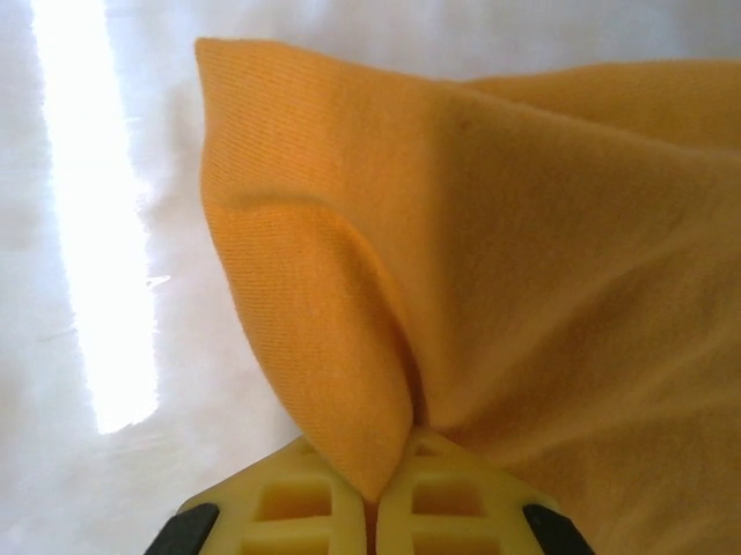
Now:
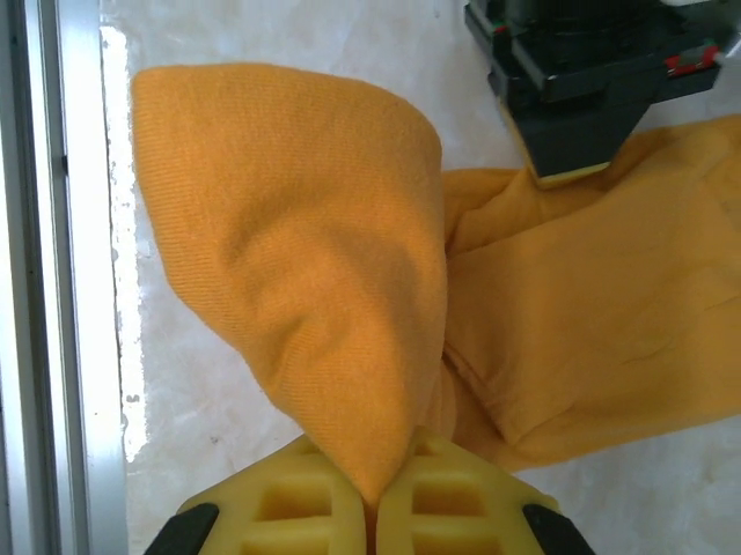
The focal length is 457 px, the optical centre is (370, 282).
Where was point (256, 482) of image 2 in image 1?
on the gripper
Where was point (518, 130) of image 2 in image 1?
out of view
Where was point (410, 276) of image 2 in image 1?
moved
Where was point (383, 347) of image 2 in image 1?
moved
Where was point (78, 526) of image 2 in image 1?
out of view
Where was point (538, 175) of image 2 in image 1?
moved
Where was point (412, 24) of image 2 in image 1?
out of view
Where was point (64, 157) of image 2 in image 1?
out of view
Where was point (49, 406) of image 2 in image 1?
out of view
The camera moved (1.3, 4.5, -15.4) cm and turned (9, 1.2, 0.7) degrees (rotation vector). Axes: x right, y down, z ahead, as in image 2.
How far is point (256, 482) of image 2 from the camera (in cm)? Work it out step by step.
In image 1: it moves with the camera, so can't triangulate
Estimated depth ~ 7.0 cm
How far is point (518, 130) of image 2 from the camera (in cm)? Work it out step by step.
In image 1: out of view, so can't triangulate
Estimated depth ~ 20.3 cm
